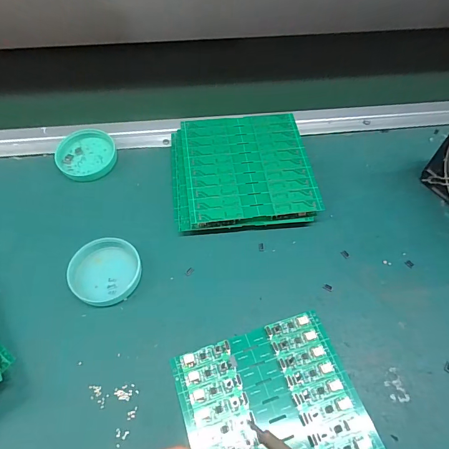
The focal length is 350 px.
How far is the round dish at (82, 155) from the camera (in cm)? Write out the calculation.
Endpoints: (54, 155), (117, 155)
Actual span ≈ 7.3 cm
Apparent span = 117 - 54 = 63 px
Distance from the camera = focal length * actual span / apparent span = 350 * 7.3 / 63 = 40.6 cm
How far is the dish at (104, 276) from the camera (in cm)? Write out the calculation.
Endpoints: (66, 271), (141, 271)
Actual span ≈ 7.1 cm
Apparent span = 141 - 66 = 75 px
Distance from the camera = focal length * actual span / apparent span = 350 * 7.1 / 75 = 33.1 cm
